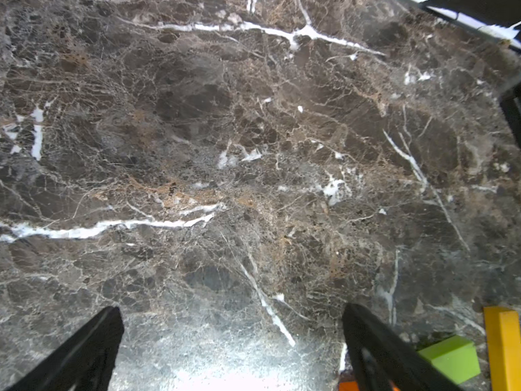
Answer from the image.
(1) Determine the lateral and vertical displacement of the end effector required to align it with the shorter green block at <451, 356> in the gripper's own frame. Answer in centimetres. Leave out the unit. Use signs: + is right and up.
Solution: [22.0, -15.5]
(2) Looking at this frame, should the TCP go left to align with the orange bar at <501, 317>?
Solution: No.
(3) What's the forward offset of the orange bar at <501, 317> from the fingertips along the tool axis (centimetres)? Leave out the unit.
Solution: 9.9
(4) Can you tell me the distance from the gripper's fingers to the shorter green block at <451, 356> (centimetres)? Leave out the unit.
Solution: 27.8
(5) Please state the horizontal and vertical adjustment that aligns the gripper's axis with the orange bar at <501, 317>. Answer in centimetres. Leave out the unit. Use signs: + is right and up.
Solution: [29.8, -14.6]
